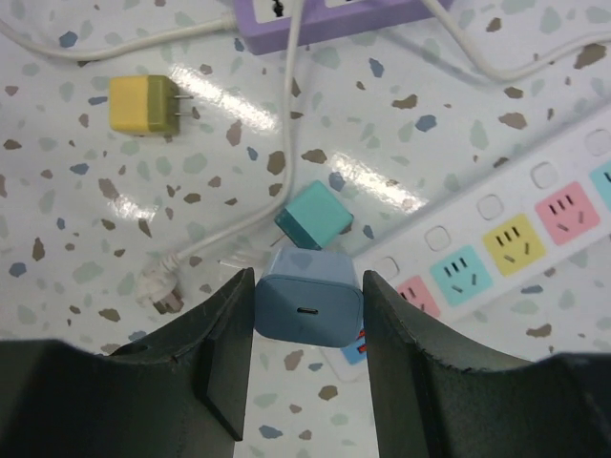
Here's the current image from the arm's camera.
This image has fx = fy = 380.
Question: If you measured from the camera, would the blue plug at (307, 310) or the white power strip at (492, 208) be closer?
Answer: blue plug

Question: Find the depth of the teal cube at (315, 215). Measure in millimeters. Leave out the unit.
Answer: 271

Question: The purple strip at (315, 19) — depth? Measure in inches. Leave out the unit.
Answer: 10.1

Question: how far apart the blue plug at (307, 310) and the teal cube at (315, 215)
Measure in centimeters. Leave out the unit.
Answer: 13.5

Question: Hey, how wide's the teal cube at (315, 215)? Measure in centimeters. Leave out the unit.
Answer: 4.4

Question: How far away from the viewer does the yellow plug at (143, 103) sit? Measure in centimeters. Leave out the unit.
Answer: 27.3

